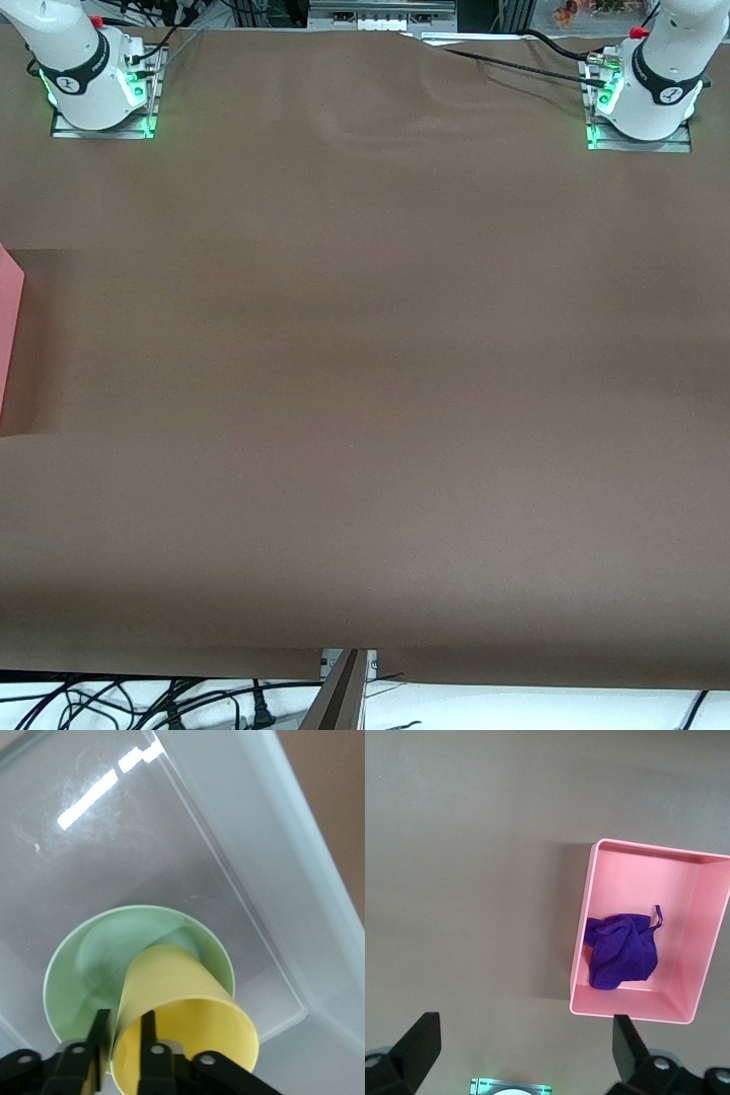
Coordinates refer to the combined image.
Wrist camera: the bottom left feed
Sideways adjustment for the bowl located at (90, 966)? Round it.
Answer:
From here, 0.03 m left.
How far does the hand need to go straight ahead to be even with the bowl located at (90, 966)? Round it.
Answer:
That'd be 0.06 m.
